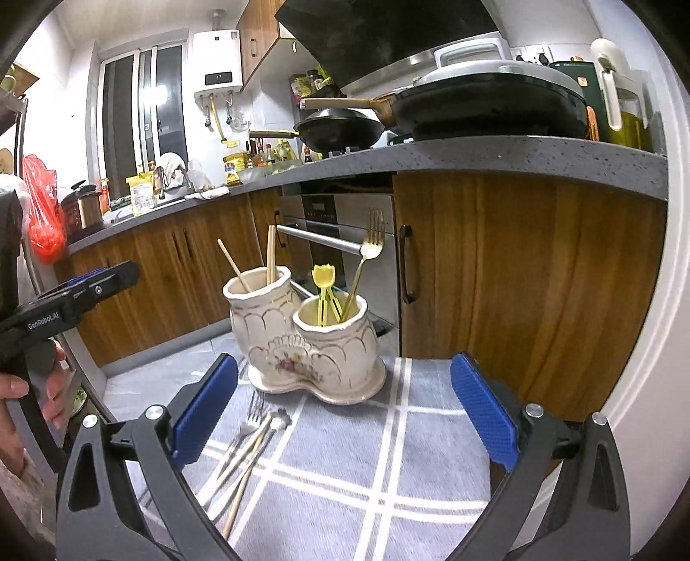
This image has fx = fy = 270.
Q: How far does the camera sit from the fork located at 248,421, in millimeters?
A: Approx. 285 mm
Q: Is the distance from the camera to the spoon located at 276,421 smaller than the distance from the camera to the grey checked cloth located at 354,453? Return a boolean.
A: False
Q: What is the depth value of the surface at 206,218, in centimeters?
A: Approx. 119.3 cm
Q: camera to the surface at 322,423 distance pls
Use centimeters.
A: Approx. 27.8 cm
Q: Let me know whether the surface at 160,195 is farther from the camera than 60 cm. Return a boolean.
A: True
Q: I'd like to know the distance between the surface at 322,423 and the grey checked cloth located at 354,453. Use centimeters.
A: Approx. 5.7 cm
